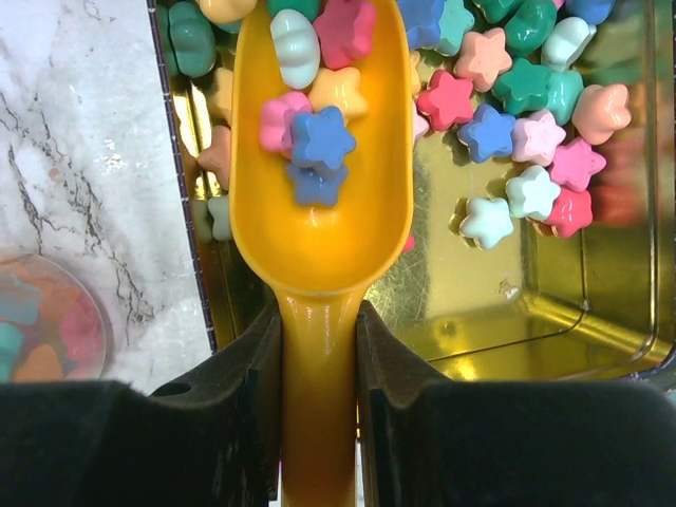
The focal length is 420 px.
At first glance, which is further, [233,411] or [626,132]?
[626,132]

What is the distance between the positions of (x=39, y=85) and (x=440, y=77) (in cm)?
15.7

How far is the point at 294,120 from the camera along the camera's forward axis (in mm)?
138

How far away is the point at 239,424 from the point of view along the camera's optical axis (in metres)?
0.070

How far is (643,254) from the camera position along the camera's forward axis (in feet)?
0.547

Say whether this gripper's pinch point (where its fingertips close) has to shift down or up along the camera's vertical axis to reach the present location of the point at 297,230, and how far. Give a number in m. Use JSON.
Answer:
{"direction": "up", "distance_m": 0.029}

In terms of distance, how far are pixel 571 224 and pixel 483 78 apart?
76 millimetres

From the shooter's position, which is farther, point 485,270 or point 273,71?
point 485,270

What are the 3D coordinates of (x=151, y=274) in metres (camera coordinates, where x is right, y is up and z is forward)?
(-0.080, -0.007, 0.174)

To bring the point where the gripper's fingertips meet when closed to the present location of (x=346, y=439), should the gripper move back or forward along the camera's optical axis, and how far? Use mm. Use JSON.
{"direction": "back", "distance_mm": 31}

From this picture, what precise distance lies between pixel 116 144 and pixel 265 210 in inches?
2.98

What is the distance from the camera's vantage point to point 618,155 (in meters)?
0.170

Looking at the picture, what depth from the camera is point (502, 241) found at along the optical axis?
7.61 inches

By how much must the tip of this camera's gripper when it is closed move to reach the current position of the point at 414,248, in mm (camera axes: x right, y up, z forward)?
(39, 23, 38)

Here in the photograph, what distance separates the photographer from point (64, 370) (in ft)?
0.439

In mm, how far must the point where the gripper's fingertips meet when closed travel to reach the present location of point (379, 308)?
46

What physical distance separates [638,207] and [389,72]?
0.116 meters

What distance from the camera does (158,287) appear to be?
175 millimetres

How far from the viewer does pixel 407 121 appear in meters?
0.132

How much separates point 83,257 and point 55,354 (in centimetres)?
5.2

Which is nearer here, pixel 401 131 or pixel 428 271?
pixel 401 131

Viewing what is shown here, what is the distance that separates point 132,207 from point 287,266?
0.273 feet

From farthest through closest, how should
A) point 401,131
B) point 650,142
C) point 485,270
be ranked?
1. point 485,270
2. point 650,142
3. point 401,131

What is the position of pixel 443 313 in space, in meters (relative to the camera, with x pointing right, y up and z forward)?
(0.048, -0.026, 0.194)

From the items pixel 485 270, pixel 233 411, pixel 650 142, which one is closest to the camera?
pixel 233 411

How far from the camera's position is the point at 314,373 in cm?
11.8

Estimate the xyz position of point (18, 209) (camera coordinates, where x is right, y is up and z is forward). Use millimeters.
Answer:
(-129, 19, 163)
